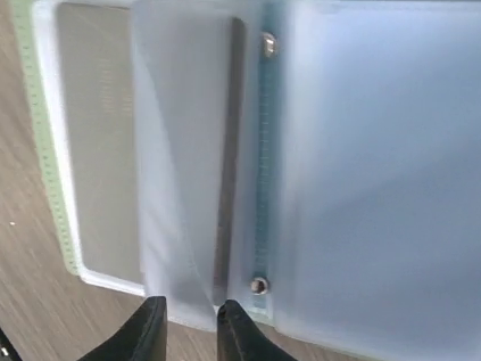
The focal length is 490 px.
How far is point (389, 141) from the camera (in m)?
0.11
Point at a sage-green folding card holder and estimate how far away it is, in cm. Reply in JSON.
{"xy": [102, 112], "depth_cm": 14.1}
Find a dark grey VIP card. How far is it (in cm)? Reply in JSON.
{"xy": [92, 26], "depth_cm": 12.9}
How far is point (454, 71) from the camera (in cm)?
9.8
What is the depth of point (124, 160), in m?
0.15
